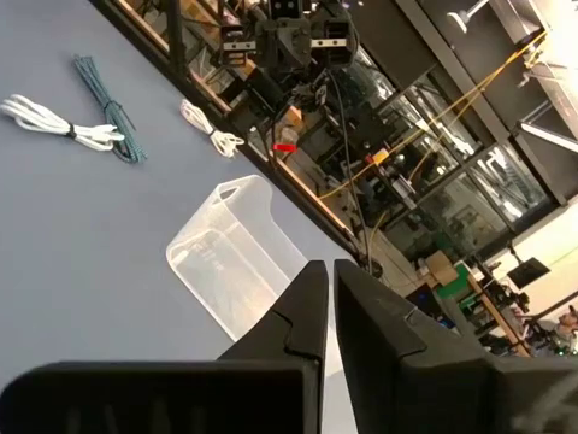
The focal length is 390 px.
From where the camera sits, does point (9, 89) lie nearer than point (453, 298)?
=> Yes
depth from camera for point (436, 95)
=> 400 centimeters
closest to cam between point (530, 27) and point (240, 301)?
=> Point (240, 301)
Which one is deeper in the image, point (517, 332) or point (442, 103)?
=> Point (442, 103)
